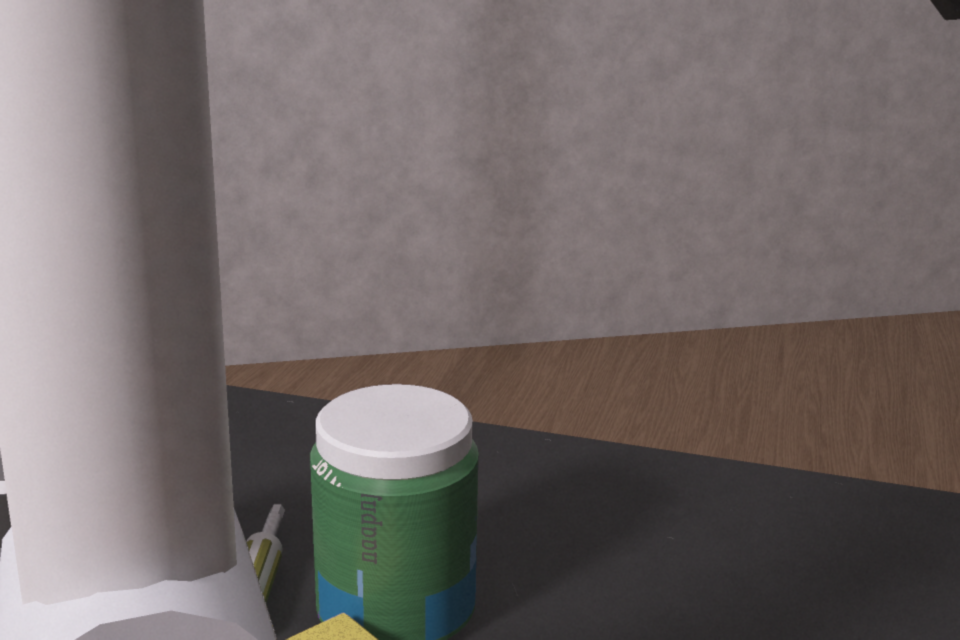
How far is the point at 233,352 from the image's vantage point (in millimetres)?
3068

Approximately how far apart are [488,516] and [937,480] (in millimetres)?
2146

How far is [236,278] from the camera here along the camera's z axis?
2.996 meters

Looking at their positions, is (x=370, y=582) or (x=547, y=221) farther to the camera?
(x=547, y=221)

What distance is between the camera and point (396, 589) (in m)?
0.561

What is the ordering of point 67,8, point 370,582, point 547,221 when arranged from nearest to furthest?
point 67,8 < point 370,582 < point 547,221

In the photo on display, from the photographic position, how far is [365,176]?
2.973 m

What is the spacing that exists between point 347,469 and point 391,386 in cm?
6.8

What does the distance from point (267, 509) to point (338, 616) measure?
0.158 m

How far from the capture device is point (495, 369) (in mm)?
3085

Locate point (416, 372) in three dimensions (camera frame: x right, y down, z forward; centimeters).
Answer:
(-16.4, 13.5, 305.9)

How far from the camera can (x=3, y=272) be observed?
272 mm

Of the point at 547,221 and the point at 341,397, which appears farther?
the point at 547,221

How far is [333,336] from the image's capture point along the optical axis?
311.4cm

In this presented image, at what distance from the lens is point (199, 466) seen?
305mm

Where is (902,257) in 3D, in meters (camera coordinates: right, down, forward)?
(1.218, -0.180, 3.423)

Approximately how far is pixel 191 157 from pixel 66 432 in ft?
0.238

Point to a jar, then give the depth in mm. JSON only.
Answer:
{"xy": [396, 512], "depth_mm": 545}
